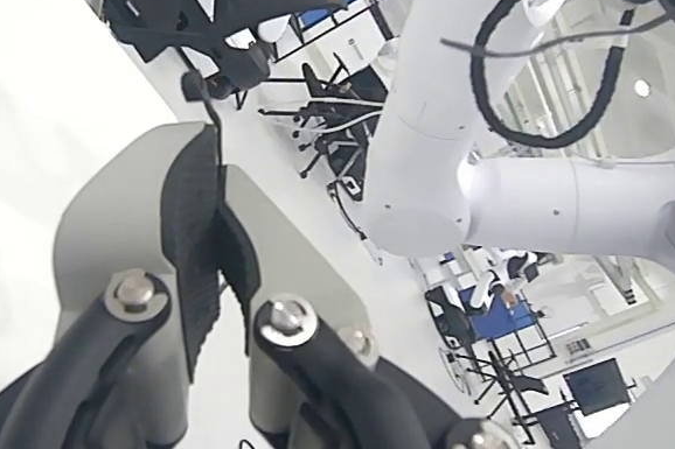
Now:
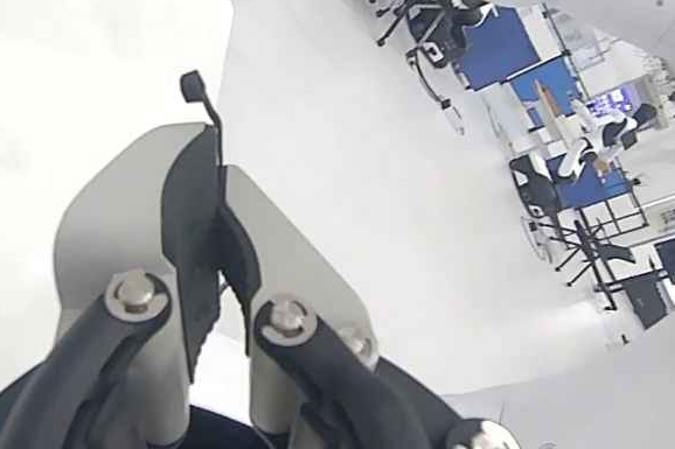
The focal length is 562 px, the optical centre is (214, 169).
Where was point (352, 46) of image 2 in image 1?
[277, 175]
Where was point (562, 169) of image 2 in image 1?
[473, 301]
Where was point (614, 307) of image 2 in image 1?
[532, 441]
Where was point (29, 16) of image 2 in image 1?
out of view
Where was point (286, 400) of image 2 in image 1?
on the gripper
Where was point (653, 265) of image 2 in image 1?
[564, 396]
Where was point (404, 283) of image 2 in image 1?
hidden
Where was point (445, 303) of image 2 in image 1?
hidden
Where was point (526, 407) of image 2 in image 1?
out of view
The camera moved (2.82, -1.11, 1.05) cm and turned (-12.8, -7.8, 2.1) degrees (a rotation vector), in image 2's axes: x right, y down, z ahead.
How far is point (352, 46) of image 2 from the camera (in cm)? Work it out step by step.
Match in image 1: (277, 175)
Lens distortion: small
Corrected for the turn = (277, 175) rotated by (12.8, 7.8, -2.1) degrees = (357, 42)
Parallax in x = 357 − 352 = 5 px, too small to triangulate
Depth ≈ 331.7 cm
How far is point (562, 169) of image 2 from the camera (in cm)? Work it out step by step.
Match in image 1: (473, 301)
Lens distortion: small
Corrected for the turn = (473, 301) rotated by (12.8, 7.8, -2.1) degrees = (567, 167)
Parallax in x = 567 − 562 = 5 px, too small to triangulate
Depth ≈ 492.3 cm
